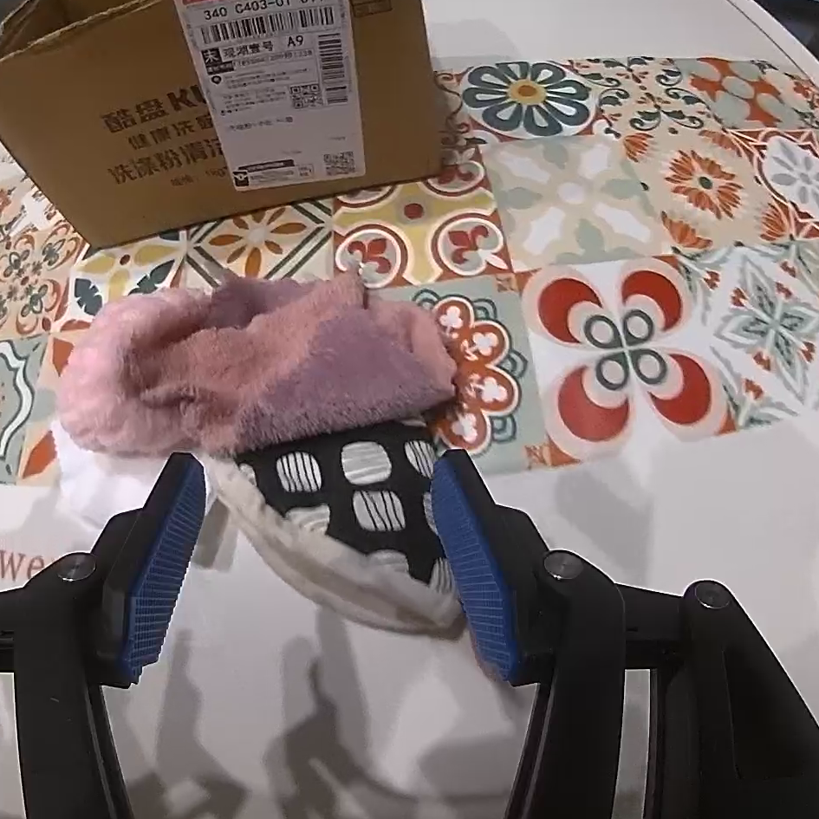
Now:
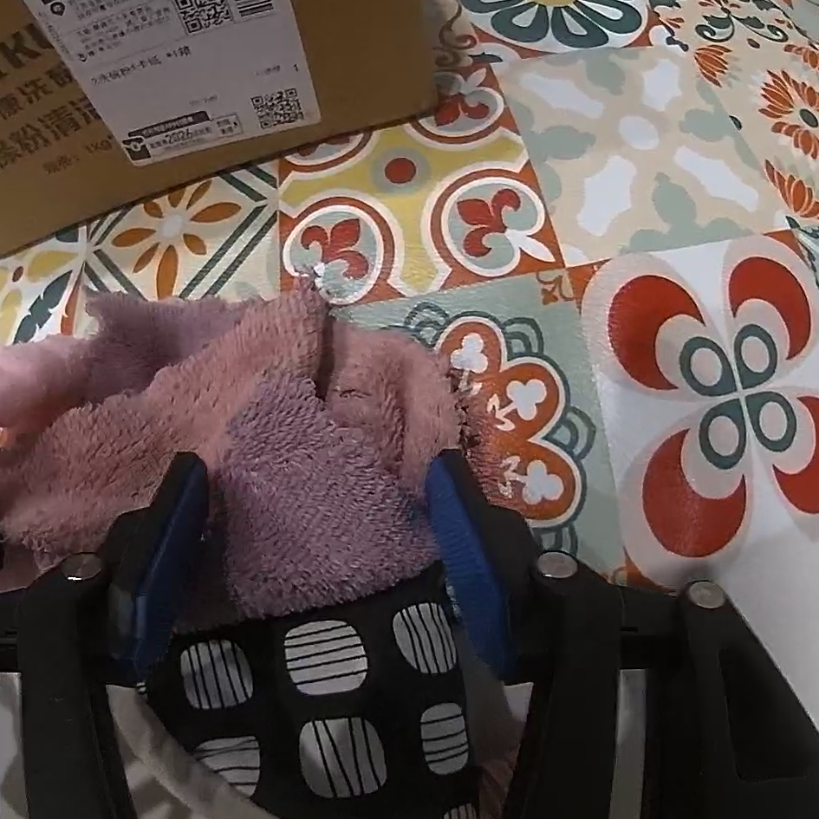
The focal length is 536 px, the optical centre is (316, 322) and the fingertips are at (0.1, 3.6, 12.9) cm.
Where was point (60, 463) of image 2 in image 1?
[190, 361]
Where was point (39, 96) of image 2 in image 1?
[185, 132]
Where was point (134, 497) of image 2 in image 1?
[243, 382]
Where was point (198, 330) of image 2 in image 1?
[280, 295]
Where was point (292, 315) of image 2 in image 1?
[347, 286]
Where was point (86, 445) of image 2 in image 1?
[210, 351]
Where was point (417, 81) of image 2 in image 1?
[428, 154]
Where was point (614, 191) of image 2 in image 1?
[549, 228]
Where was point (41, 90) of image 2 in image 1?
[188, 128]
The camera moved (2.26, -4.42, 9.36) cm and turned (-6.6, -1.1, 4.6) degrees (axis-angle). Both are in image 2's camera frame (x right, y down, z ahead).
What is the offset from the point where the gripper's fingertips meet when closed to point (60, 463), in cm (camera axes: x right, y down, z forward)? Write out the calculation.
Match in image 1: (190, 361)
Lens distortion: too large to triangulate
Estimated depth ≈ 13.1 cm
Right of the camera ≈ -7.0 cm
Down from the camera ≈ 3.8 cm
From the fingertips = (right, down, depth) − fingertips = (-7.0, 3.8, 13.1) − (0.1, 3.6, 12.9) = (-7.1, 0.2, 0.2) cm
Is that point where the fingertips would close? no
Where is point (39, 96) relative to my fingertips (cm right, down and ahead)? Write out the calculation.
Match in image 1: (185, 132)
Lens distortion: too large to triangulate
Estimated depth ≈ 15.1 cm
Right of the camera ≈ -9.3 cm
Down from the camera ≈ -7.6 cm
From the fingertips = (right, down, depth) − fingertips = (-9.3, -7.6, 15.1) − (0.1, 3.6, 12.9) = (-9.4, -11.2, 2.2) cm
Is that point where the fingertips would close? no
